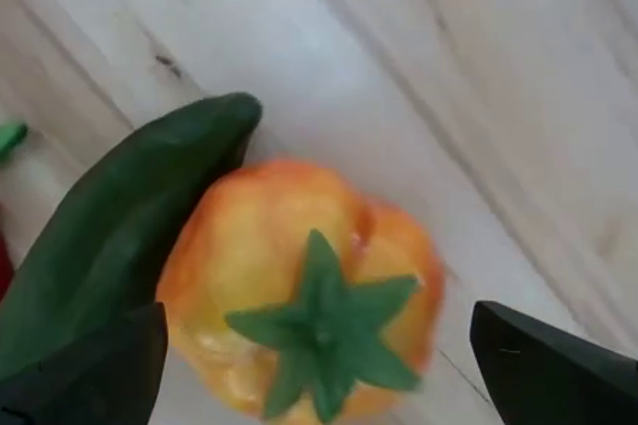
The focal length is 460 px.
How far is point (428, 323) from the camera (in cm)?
11.6
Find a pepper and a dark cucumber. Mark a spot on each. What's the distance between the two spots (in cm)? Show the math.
Pepper: at (301, 284), depth ≈ 10.8 cm
Dark cucumber: at (89, 271), depth ≈ 14.5 cm
Gap across the image ≈ 6.5 cm
Depth gap = 14.5 − 10.8 = 3.7 cm
Straight-line distance = √(gap across the image² + depth gap²) = √(6.5² + 3.7²) = 7.5 cm
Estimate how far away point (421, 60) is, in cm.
15.7
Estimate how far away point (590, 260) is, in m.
0.169
